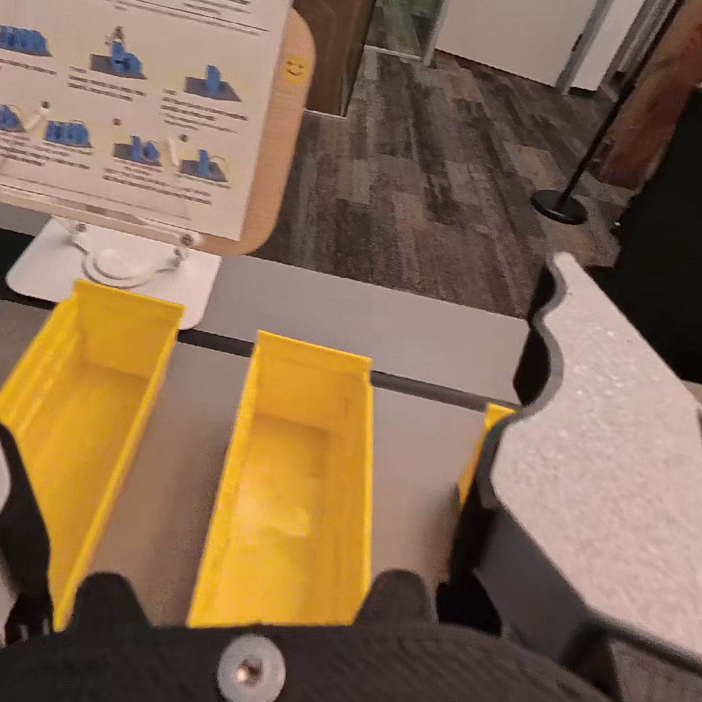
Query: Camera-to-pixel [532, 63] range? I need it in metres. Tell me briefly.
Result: Roughly 3.976 metres from the viewpoint.
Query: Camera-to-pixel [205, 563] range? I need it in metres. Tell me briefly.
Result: Roughly 0.370 metres from the viewpoint.
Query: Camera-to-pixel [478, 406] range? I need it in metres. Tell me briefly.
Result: Roughly 0.684 metres from the viewpoint.
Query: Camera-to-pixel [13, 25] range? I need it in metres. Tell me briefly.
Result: Roughly 0.430 metres from the viewpoint.
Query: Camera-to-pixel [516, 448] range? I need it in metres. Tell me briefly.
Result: Roughly 0.083 metres from the viewpoint.
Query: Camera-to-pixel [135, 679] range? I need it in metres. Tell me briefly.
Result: Roughly 0.052 metres from the viewpoint.
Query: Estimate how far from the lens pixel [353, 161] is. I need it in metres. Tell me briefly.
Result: Close to 2.545 metres.
